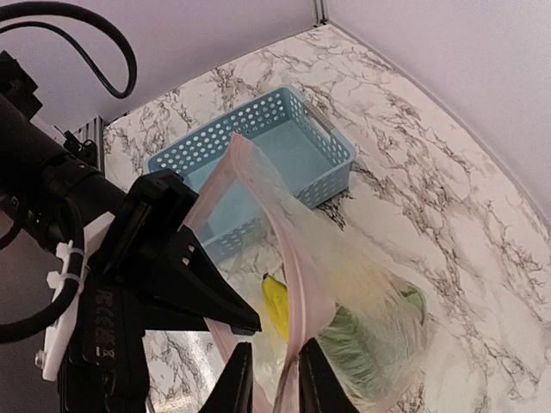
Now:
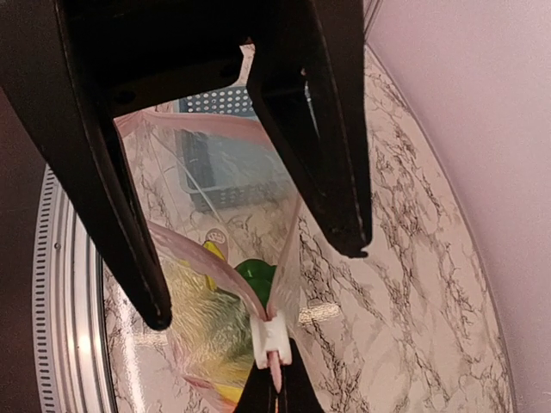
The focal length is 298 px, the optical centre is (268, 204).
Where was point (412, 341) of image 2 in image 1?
[477, 331]
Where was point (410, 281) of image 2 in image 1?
[456, 264]
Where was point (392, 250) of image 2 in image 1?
[424, 236]
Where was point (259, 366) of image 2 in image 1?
on the gripper
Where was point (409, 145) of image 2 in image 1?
[408, 109]
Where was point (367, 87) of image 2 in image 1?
[343, 67]
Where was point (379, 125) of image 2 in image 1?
[368, 101]
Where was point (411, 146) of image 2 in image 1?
[412, 108]
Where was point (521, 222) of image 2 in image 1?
out of view
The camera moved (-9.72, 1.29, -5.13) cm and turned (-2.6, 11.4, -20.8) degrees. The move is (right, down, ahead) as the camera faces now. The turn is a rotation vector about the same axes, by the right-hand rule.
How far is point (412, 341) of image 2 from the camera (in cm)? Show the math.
Same point in image 1: (477, 331)
Lens distortion: too large to triangulate
Depth ≈ 42.3 cm
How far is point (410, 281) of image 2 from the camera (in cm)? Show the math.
Same point in image 1: (456, 264)
Lens distortion: too large to triangulate
Depth ≈ 47.1 cm
